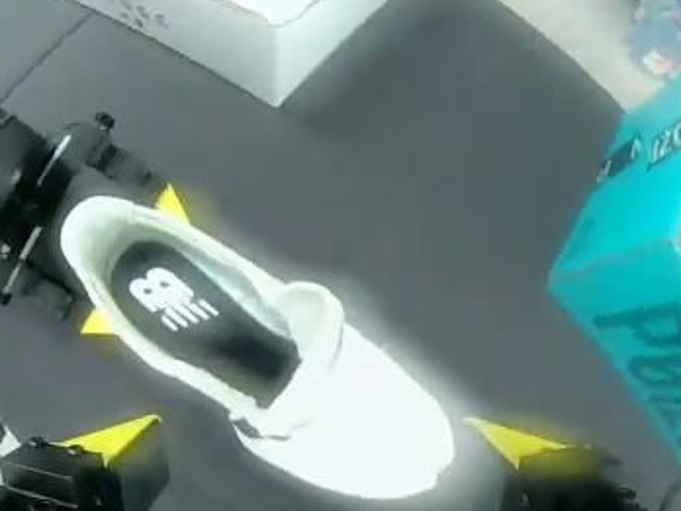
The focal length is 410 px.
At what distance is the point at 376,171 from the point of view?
1.141ft

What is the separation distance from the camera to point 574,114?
1.334 ft

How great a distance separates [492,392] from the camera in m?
0.321

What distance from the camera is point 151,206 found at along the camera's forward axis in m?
0.259

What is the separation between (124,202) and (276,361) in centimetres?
16.0

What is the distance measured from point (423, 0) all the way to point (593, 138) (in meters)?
0.251

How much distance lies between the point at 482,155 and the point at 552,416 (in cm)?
25.2

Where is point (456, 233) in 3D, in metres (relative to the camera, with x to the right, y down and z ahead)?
(0.100, -0.019, 0.347)

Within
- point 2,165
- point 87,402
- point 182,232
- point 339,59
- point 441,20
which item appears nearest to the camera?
point 2,165

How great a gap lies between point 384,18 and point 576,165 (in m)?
0.258

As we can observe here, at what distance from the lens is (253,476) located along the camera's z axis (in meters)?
0.279

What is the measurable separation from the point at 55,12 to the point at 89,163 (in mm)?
306

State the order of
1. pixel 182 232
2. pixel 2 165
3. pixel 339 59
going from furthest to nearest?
pixel 339 59, pixel 182 232, pixel 2 165

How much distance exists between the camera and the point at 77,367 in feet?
0.901

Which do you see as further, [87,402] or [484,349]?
[484,349]

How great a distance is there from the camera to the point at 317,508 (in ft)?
0.918

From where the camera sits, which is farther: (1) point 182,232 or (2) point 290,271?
(2) point 290,271

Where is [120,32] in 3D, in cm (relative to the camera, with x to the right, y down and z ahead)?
(-22.7, -23.8, 34.4)

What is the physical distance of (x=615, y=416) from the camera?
335mm

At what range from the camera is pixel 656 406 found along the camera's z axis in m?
0.314

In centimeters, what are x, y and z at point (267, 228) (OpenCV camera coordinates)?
(-5.8, -2.2, 32.3)

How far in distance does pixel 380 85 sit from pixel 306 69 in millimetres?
73

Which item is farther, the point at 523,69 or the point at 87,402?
the point at 523,69
